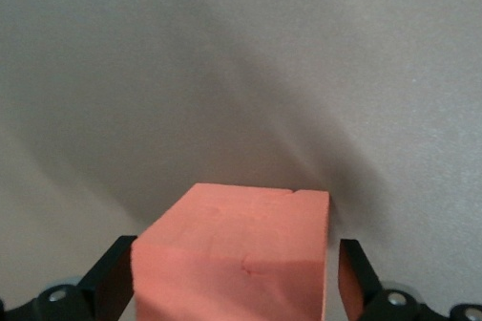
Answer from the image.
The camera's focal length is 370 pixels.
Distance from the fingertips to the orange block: 0.059 m.
